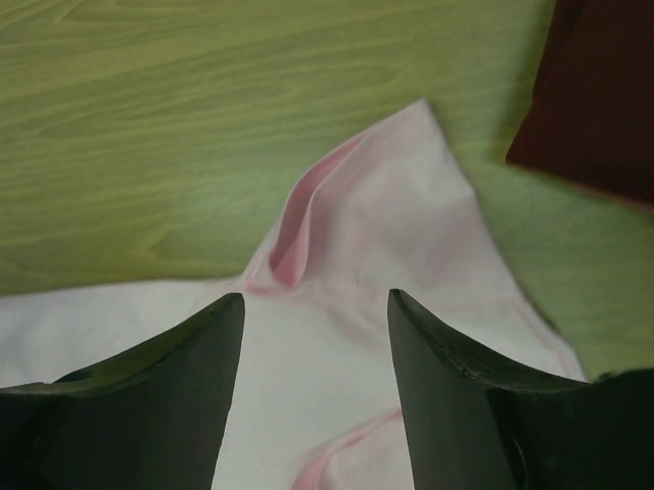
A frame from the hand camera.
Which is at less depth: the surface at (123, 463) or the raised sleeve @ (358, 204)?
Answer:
the surface at (123, 463)
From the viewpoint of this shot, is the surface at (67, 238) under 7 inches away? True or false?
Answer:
false
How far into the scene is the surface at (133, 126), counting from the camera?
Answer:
286 millimetres
